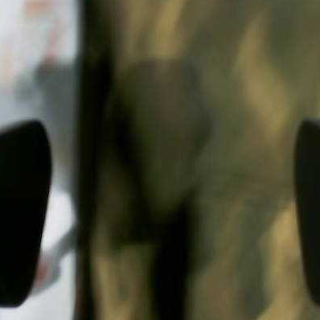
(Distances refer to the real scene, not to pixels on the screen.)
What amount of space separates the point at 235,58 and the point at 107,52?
5.1 cm

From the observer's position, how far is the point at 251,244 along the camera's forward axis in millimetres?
184

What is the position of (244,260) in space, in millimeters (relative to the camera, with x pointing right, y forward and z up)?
(37, 184, -43)

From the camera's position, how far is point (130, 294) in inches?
6.92

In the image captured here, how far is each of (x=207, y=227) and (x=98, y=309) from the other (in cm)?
5.5

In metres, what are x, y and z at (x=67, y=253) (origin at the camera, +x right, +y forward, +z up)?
(-0.035, 0.169, -0.036)

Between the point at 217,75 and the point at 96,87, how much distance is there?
0.158 ft

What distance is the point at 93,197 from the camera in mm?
169

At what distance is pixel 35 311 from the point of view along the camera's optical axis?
168 millimetres

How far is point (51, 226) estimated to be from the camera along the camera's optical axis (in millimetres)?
167

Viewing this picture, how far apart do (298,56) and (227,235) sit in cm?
8.1

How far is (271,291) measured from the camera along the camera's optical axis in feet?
0.617

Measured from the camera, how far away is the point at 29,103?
162 millimetres

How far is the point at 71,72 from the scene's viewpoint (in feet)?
0.541

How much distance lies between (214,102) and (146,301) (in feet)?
0.281

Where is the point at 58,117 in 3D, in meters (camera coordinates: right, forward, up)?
(-0.037, 0.165, 0.015)

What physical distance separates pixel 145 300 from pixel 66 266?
0.115ft

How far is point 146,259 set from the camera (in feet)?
0.576
